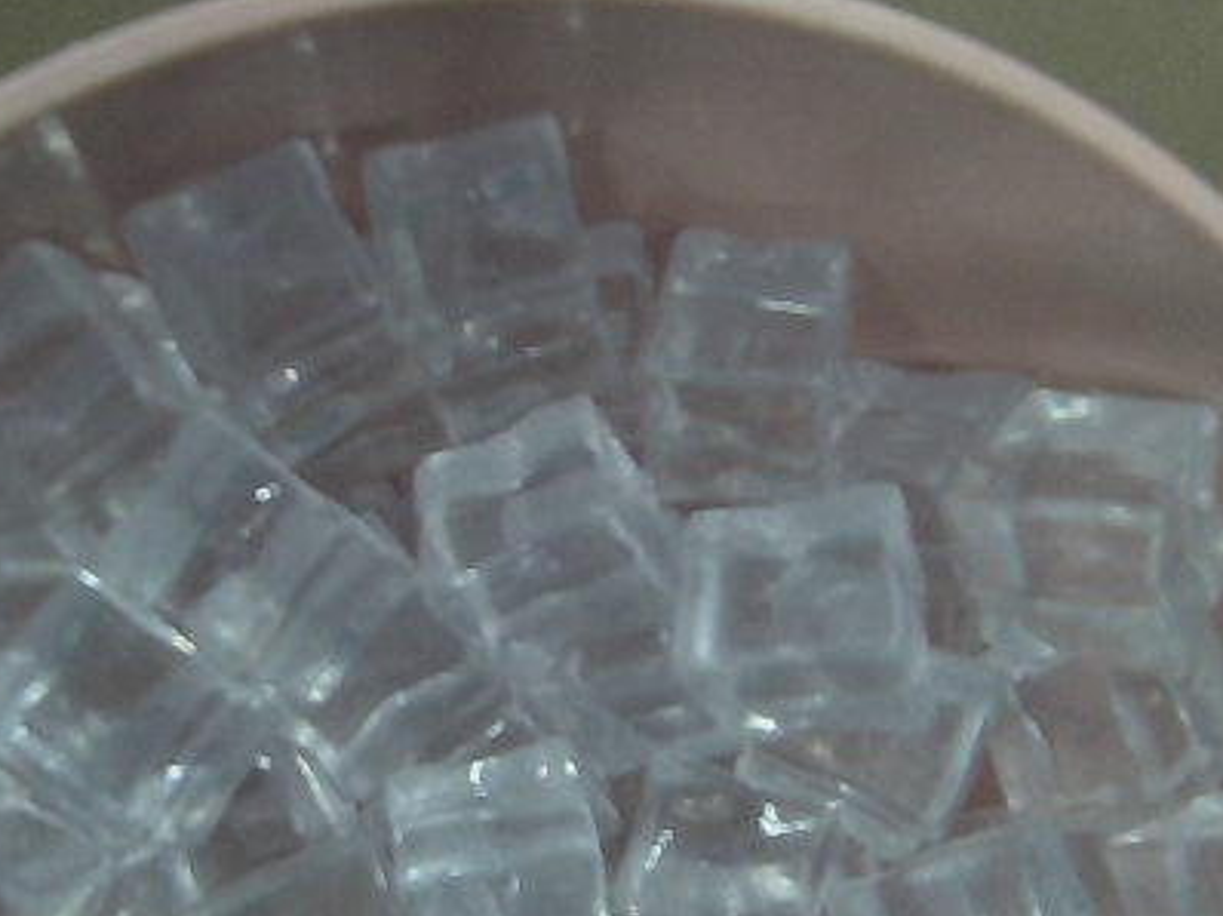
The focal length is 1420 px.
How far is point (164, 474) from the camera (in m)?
0.14
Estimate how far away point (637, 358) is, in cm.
15.4
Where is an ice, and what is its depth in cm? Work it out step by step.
Pixel: (499, 871)
Opposite edges: (414, 906), (604, 868)
Span in the image = √((604 − 414)² + (906 − 868)²) = 194 px
True span ≈ 2.2 cm
Distance = focal length × true span / span in the image = 1420 × 2.2 / 194 = 16.1 cm
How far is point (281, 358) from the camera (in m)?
0.14
